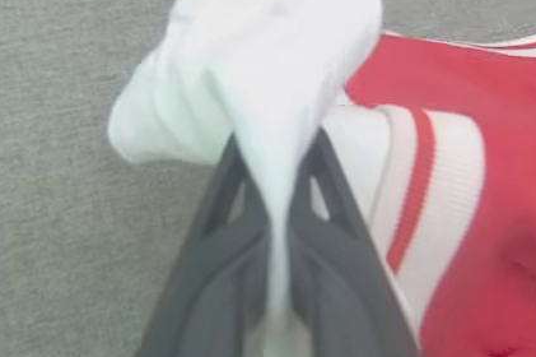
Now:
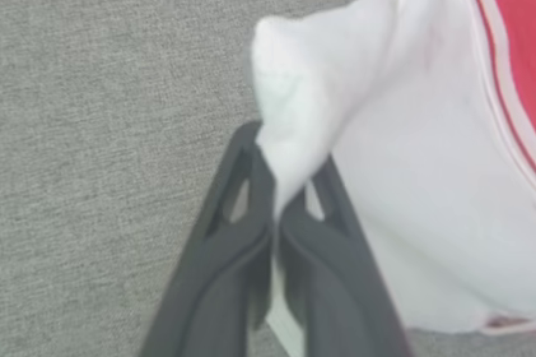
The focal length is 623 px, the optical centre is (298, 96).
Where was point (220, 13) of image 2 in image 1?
out of view
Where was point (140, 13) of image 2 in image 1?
out of view
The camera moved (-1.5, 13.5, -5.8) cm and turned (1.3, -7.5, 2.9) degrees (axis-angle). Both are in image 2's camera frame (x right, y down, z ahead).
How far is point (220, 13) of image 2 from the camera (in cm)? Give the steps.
Match in image 1: out of view, so can't triangulate
Estimated depth ≈ 24.3 cm
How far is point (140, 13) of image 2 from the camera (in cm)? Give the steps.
Match in image 1: out of view, so can't triangulate
Estimated depth ≈ 24.0 cm
